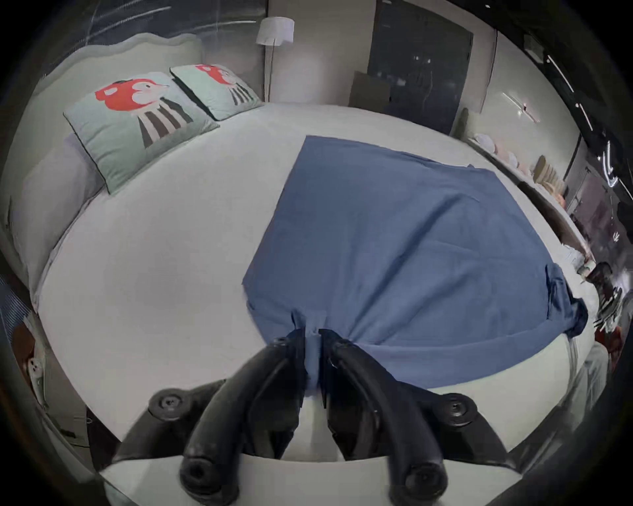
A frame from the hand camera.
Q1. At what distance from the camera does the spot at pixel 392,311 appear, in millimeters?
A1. About 146 mm from the camera.

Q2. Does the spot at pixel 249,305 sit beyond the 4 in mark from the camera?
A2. yes

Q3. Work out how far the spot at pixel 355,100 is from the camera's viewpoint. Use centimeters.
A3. About 138.0 cm from the camera.

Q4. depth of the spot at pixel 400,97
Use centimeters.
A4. Roughly 183.9 cm from the viewpoint.

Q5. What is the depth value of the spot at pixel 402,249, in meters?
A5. Looks like 0.184 m.

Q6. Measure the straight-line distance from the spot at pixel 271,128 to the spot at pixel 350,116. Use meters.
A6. 0.460 m

